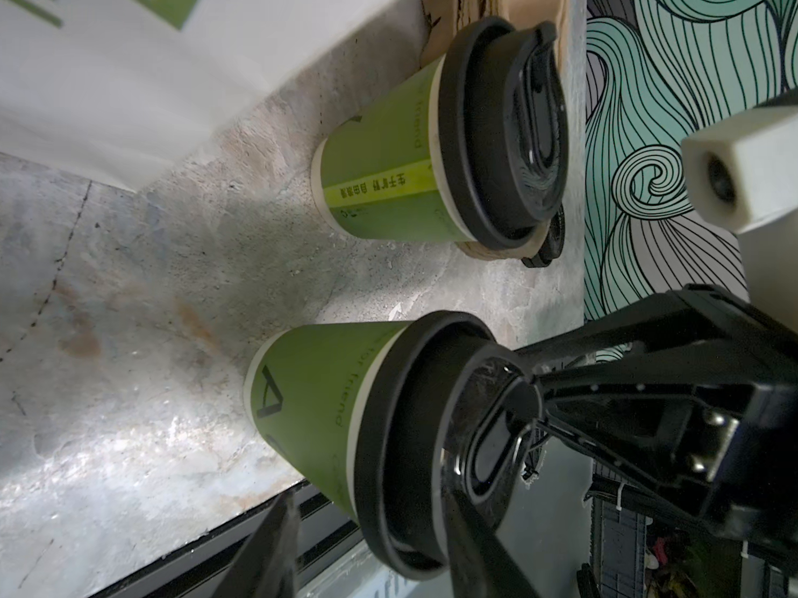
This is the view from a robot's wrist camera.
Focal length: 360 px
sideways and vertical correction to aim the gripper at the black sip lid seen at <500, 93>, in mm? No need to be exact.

right by 46 mm and up by 92 mm

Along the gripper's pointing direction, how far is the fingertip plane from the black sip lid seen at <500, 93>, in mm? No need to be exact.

81 mm

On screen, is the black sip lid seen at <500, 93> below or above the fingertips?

above

